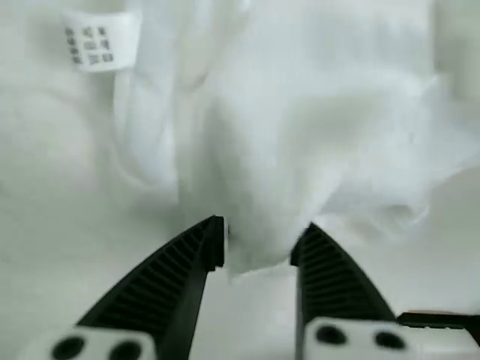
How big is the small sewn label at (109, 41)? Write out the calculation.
True size ≈ 2.1 cm
Opposite edges: (66, 41), (137, 42)
Size in the image = √((137 - 66)² + (42 - 41)²) = 71 px
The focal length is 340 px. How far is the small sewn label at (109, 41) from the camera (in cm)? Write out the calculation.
Depth = focal length × true size / size in the image = 340 × 2.1 / 71 = 10.1 cm
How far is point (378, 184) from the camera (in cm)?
14.4
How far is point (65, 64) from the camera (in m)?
0.109
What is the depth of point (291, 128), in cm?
13.1
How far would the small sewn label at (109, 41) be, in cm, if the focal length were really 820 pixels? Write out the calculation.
Depth = focal length × true size / size in the image = 820 × 2.1 / 71 = 24.3 cm
